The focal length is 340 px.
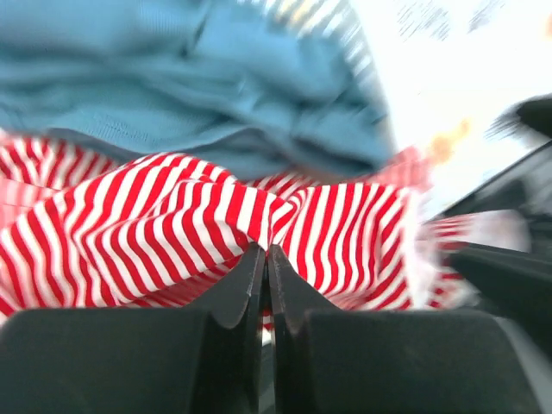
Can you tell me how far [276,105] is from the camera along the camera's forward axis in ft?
0.733

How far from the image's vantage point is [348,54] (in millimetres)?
242

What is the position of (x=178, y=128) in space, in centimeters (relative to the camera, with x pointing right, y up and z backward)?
(-5.9, 5.3, -22.2)

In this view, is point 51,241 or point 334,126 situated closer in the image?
point 51,241

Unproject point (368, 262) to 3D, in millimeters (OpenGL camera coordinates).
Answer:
(56, -29, -189)

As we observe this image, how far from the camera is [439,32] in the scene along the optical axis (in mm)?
346

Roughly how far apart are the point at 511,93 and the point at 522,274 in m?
0.388

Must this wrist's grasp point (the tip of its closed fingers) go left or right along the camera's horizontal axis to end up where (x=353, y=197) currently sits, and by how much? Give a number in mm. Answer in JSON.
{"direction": "right", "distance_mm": 50}

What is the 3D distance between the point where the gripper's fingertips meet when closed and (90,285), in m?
0.085

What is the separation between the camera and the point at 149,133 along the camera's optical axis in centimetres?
21.6

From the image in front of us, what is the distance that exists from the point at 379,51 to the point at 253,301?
20.9 centimetres

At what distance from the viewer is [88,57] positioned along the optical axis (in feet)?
0.599

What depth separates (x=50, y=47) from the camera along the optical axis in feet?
0.582

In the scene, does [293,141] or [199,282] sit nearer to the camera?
[199,282]

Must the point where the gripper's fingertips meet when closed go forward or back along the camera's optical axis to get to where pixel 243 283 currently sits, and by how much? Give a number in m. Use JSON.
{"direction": "back", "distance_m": 0.054}

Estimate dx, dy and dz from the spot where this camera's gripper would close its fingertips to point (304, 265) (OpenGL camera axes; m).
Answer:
(0.019, -0.010, -0.020)

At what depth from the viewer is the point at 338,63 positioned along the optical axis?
22.9 centimetres

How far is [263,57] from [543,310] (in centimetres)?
17.8

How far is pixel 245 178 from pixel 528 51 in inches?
15.15

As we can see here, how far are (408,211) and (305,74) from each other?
104mm

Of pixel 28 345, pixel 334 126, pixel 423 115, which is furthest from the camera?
pixel 423 115

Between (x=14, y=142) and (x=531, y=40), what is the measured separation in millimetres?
526

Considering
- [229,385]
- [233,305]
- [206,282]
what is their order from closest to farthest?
[229,385] < [233,305] < [206,282]

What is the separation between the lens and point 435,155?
36.2 centimetres

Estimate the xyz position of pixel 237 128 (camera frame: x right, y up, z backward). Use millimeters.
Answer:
(-20, 51, -211)

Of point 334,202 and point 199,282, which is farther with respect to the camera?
point 334,202

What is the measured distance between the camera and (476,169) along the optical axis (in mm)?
383
